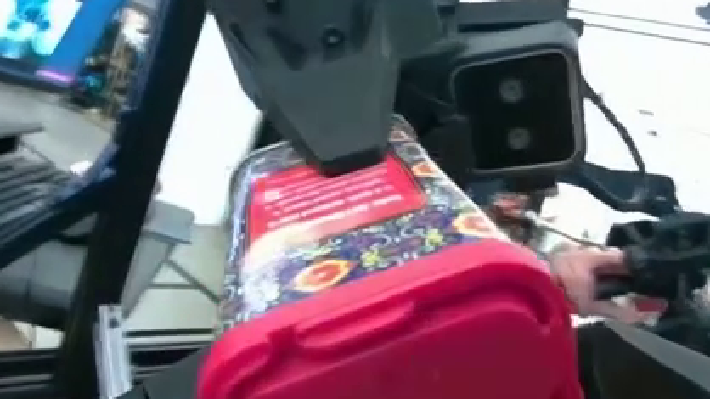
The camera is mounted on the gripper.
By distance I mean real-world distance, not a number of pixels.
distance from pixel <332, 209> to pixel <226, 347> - 3.4 cm.
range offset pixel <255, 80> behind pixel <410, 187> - 3.8 cm.
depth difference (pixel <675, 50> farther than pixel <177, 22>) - 273.1 cm.
